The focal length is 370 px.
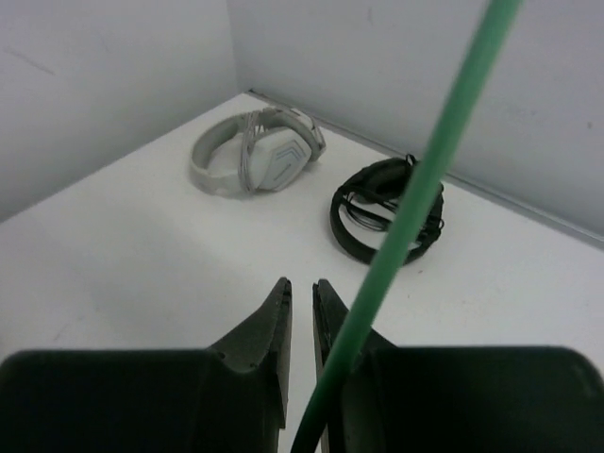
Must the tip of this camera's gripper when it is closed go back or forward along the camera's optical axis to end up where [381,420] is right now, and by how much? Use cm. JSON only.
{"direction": "back", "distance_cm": 10.8}

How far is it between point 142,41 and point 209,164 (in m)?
0.314

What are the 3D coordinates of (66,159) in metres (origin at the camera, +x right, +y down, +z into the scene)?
(-0.475, -0.139, 0.727)

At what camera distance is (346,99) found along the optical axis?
785 mm

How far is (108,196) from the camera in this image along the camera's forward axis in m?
0.627

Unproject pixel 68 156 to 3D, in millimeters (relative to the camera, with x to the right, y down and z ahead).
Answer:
(-472, -144, 728)

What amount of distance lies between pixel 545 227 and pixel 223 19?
2.642 feet

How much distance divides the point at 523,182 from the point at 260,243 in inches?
18.31

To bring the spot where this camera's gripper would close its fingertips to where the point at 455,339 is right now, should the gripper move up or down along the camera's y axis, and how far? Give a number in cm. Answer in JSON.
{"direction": "down", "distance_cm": 11.2}

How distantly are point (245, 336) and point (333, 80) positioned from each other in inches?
30.55

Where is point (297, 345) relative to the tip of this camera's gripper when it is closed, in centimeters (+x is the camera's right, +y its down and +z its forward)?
(-0.9, 11.7, 29.8)

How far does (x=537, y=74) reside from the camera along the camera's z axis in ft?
1.779

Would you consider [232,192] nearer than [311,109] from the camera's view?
Yes

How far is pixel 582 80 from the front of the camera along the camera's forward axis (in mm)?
513

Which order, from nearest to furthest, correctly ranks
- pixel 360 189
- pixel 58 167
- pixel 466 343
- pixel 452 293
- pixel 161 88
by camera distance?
pixel 466 343 < pixel 452 293 < pixel 360 189 < pixel 58 167 < pixel 161 88

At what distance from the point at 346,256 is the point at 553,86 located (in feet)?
1.288

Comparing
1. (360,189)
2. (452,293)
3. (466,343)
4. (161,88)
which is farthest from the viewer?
(161,88)

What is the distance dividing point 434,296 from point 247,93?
66.7cm

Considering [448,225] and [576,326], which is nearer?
[576,326]

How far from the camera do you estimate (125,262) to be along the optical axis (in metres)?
0.532

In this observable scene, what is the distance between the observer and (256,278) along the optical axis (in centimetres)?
51.4

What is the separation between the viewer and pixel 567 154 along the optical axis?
0.573 metres

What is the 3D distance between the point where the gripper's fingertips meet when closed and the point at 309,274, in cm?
37.3

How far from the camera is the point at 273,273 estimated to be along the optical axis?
1.708ft

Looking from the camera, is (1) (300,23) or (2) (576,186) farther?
(1) (300,23)

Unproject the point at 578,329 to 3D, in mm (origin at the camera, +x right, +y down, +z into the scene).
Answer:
(340, 126, 460)

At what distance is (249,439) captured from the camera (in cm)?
6.0
